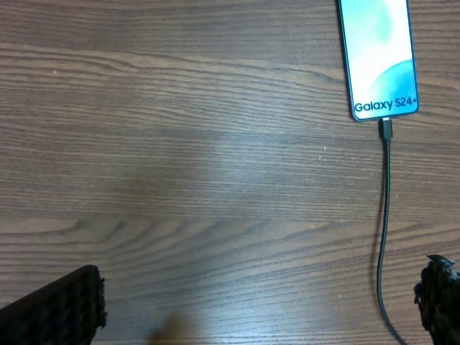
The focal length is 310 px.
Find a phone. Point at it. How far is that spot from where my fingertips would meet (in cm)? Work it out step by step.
Where the fingertips would meet: pixel (249, 283), depth: about 9.5 cm
Phone: pixel (377, 32), depth: about 32.4 cm
Ahead = object depth - fingertip depth = 32.4 - 9.5 = 22.9 cm
Right of the fingertips: about 13.1 cm
Down from the fingertips: about -18.1 cm
Total distance = sqrt(ahead^2 + right^2 + down^2) = sqrt(22.9^2 + 13.1^2 + (-18.1)^2) = 32.0 cm
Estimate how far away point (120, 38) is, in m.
0.298
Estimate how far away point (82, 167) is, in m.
0.300
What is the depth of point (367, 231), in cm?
34.2
